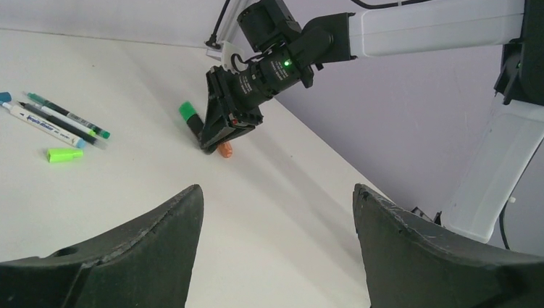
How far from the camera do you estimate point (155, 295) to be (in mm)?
94

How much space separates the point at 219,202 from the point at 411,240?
0.392 m

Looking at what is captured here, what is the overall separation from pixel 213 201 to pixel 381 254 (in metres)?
0.366

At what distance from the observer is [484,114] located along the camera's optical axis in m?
0.650

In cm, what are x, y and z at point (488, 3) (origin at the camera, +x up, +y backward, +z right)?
(15.5, -31.2, 22.4)

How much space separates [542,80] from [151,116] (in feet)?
1.737

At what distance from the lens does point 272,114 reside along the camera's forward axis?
0.772 m

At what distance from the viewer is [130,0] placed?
2.161ft

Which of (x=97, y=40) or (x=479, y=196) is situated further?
(x=97, y=40)

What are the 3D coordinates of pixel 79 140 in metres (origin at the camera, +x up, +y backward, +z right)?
(0.018, -0.403, -0.247)

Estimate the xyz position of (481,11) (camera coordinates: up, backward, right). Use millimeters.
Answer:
(149, -316, 219)

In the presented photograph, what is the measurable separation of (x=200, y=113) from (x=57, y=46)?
264 mm

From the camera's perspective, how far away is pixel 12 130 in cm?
38.0

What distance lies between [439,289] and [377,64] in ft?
2.466

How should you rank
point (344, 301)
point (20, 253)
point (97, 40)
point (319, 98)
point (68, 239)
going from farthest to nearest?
point (319, 98)
point (97, 40)
point (344, 301)
point (68, 239)
point (20, 253)

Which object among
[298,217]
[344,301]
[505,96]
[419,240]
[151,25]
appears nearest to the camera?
[419,240]

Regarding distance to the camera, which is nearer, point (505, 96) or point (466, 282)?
point (466, 282)

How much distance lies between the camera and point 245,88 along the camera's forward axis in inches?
18.08

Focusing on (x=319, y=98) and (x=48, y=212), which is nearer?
(x=48, y=212)

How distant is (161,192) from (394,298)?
1.216 feet

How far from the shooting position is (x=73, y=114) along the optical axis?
0.440 metres

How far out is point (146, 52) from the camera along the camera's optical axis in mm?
692

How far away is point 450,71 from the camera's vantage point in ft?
2.185
